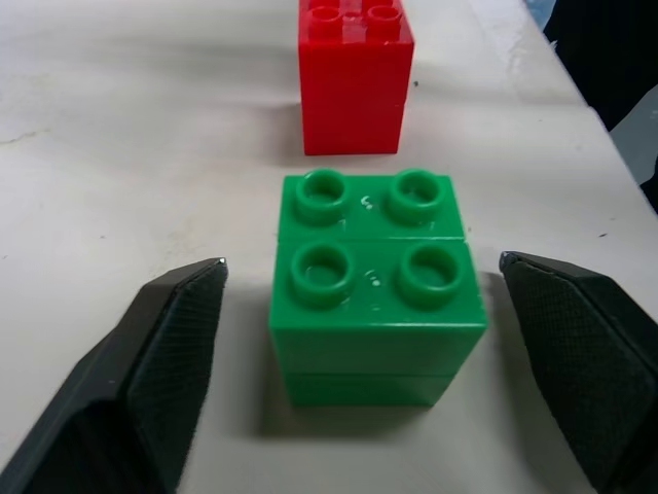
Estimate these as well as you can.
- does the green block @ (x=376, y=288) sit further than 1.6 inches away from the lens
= yep
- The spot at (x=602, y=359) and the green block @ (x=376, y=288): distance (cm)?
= 3.7
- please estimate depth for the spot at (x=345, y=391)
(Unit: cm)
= 7.8
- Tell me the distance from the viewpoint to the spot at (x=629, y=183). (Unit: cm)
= 12.6
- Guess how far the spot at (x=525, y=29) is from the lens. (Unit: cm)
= 19.0
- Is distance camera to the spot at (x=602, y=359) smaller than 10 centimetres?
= yep
